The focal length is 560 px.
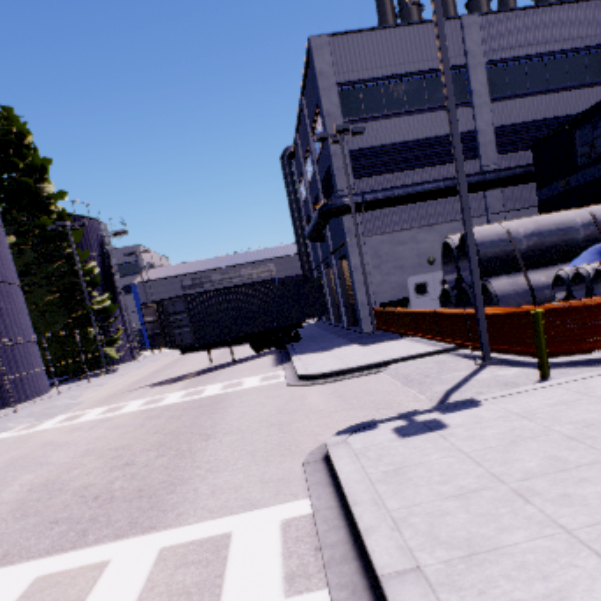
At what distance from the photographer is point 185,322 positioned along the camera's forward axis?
26996mm

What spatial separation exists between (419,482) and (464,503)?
89cm

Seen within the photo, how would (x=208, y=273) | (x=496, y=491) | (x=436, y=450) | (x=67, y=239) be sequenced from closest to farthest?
(x=496, y=491) → (x=436, y=450) → (x=67, y=239) → (x=208, y=273)

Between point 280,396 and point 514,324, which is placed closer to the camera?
point 514,324

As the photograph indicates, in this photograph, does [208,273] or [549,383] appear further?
[208,273]

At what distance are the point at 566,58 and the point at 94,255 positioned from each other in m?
36.8

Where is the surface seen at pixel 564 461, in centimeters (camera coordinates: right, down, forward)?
(288, 174, 566)

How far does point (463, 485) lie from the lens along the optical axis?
5.58 m

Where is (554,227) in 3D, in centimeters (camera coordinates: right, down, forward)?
(873, -239, 1919)

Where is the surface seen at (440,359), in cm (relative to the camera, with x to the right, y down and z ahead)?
(408, 176, 1592)

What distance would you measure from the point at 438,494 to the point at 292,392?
1061 cm

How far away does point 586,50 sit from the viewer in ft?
105

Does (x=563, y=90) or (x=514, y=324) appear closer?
(x=514, y=324)

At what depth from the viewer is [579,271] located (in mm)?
15295

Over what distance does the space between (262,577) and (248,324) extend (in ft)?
82.2

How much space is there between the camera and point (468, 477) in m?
5.80

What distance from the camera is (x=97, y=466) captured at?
37.4ft

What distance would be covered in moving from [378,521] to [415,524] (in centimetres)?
38

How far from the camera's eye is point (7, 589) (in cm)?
606

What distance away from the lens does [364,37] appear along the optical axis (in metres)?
31.4

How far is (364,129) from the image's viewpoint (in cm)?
2905

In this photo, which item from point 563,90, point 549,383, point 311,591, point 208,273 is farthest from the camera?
point 208,273

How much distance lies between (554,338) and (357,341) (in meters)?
15.0
